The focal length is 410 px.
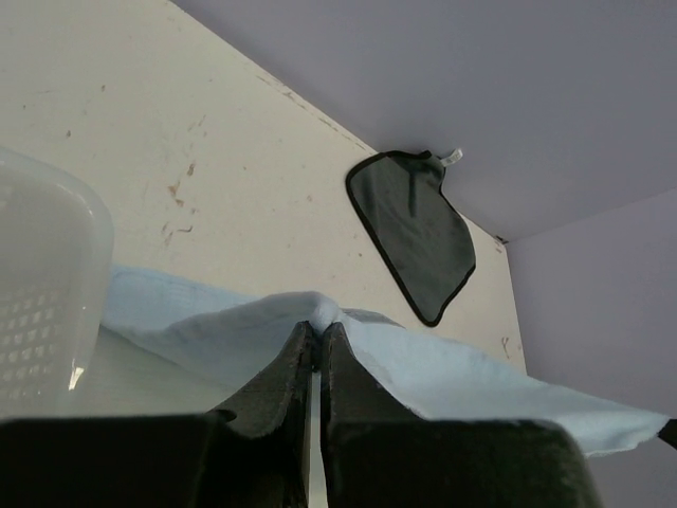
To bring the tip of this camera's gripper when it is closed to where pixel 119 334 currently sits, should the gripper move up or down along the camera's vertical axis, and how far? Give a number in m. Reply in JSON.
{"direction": "down", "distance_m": 0.036}

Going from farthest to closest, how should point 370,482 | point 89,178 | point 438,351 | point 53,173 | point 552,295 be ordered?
point 552,295
point 438,351
point 89,178
point 53,173
point 370,482

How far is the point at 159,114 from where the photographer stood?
406 millimetres

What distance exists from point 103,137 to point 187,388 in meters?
0.231

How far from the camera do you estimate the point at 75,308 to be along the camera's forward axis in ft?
0.712

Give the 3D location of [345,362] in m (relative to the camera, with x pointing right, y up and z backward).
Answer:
(0.000, -0.026, -0.101)

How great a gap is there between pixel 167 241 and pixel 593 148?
2.357 ft

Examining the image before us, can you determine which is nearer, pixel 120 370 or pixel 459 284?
pixel 120 370

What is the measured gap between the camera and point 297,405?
0.076 meters

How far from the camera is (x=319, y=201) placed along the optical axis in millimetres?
546

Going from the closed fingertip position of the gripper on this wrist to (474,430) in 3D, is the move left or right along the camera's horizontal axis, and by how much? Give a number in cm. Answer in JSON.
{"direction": "right", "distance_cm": 1.9}

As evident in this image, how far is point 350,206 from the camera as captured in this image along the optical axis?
23.34 inches

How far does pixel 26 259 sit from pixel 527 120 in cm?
67.7

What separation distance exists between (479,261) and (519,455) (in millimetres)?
877

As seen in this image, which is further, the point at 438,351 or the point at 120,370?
the point at 438,351

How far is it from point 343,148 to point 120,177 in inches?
13.45

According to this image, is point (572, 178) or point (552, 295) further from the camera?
point (552, 295)

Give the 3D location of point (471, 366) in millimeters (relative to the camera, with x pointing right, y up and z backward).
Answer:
(128, -111, -419)

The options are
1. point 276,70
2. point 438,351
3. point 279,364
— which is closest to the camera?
point 279,364

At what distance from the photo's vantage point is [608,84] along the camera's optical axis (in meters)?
0.593

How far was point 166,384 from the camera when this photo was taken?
1.101 feet

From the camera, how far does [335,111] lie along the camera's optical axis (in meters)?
0.627

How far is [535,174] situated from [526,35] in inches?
12.83

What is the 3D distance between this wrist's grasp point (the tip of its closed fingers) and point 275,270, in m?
0.317

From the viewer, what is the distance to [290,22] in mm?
503

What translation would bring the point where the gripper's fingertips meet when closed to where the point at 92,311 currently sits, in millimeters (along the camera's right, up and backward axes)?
(-128, -5, -72)

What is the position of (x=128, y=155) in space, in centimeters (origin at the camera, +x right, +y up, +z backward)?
(-19.6, 9.3, -37.0)
